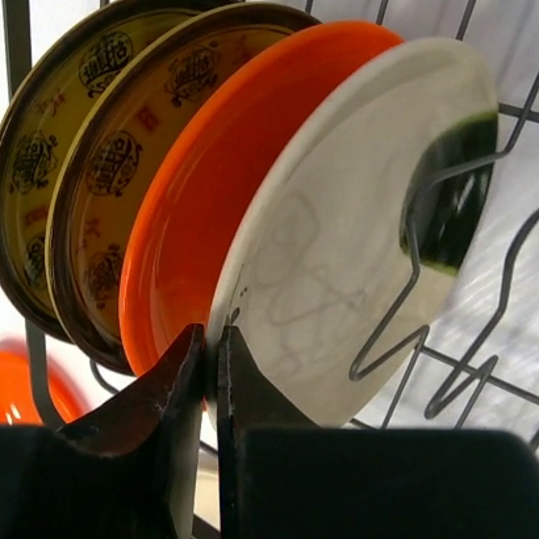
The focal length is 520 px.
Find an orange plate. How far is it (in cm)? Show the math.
Pixel: (208, 210)
Endpoints: (120, 333), (336, 22)
Apparent size = √((336 − 120)² + (333 − 22)²) = 379 px
Physical size ≈ 11.0 cm
Distance from the camera = focal length × physical size / apparent size = 520 × 11.0 / 379 = 15.1 cm
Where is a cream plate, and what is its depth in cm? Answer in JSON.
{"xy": [326, 263], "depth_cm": 17.1}
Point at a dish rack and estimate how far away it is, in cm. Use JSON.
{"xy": [13, 26], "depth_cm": 17.4}
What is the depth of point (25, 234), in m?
0.181
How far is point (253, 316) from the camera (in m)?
0.157
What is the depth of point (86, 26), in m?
0.161
